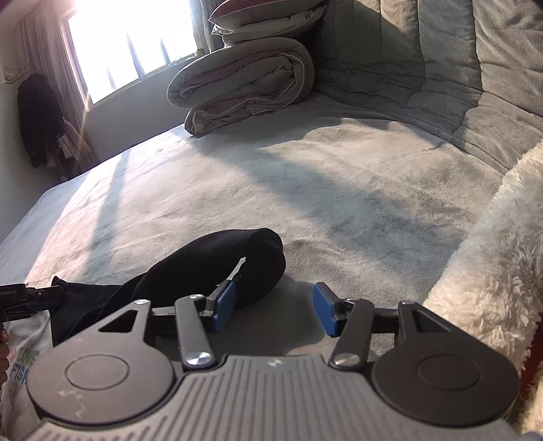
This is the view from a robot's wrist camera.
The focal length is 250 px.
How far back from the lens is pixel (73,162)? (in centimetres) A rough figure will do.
about 198 cm
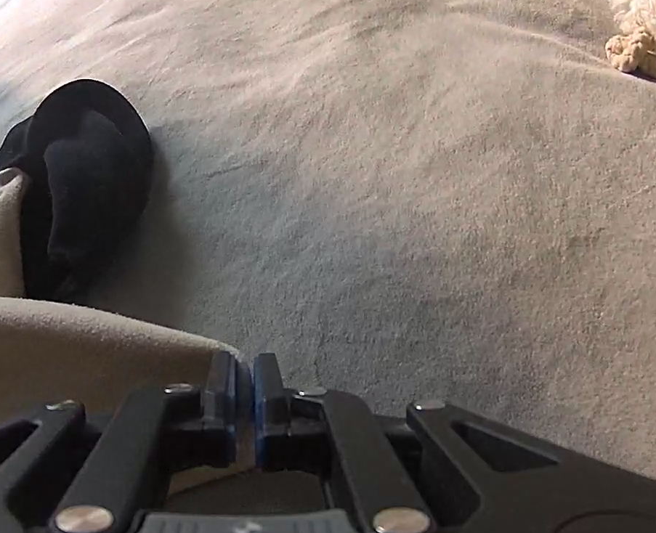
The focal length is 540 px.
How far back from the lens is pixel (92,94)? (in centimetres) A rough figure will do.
about 27 cm
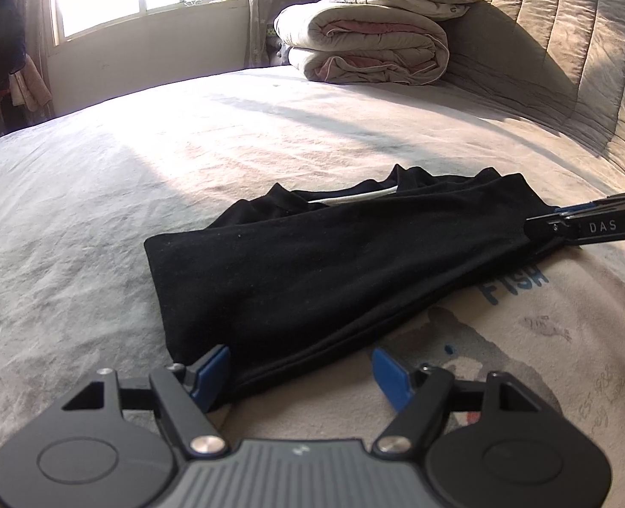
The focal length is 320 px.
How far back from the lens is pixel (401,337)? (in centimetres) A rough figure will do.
about 18 cm
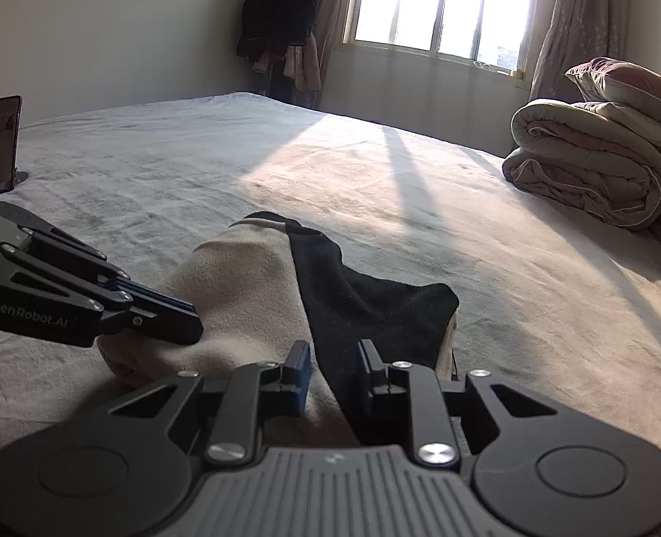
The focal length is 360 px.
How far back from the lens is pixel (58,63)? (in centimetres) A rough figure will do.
about 123 cm
